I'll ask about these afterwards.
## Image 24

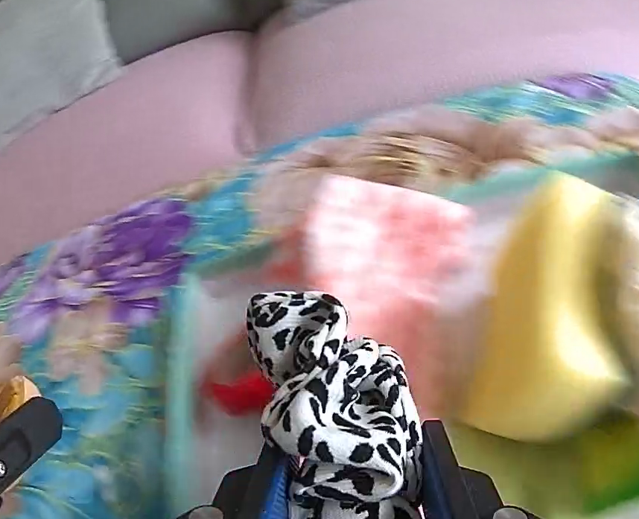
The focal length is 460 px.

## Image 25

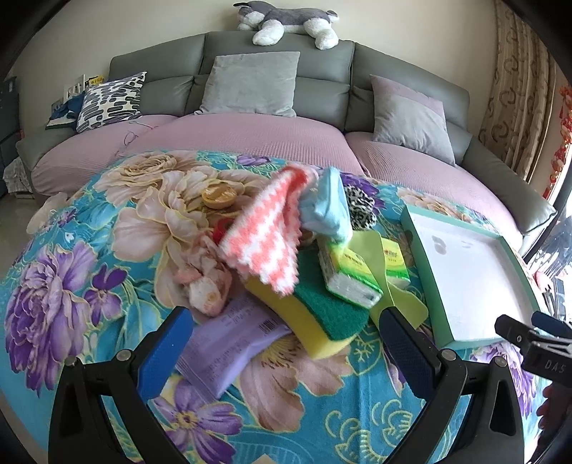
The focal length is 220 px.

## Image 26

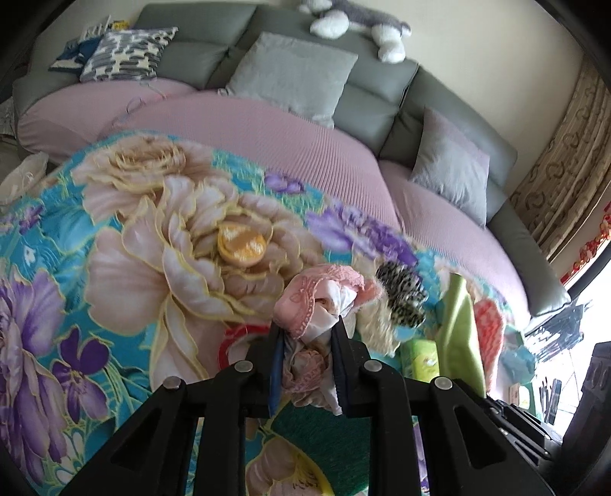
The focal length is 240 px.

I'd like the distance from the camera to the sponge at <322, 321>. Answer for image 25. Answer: ~14.3cm.
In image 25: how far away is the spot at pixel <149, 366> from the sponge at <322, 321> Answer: ~11.3cm.
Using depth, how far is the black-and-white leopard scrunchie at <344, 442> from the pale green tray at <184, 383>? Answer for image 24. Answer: ~15.0cm.
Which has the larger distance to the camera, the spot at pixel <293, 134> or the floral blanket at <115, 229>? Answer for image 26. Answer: The spot at pixel <293, 134>.
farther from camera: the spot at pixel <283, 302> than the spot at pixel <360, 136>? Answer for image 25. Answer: No.
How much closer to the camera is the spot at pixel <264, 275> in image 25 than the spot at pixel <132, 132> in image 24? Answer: 39.6cm.
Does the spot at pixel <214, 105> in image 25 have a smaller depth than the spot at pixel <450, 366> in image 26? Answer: No.
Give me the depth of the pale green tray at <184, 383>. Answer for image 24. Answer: ~22.3cm.
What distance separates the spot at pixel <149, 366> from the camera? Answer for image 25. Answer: ~5.8cm.
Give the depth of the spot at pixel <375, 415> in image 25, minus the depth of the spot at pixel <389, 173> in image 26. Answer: -63.1cm.
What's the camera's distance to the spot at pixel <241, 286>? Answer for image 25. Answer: ~20.3cm.
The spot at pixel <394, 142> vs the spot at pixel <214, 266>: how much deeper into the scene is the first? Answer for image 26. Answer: ~62.0cm.
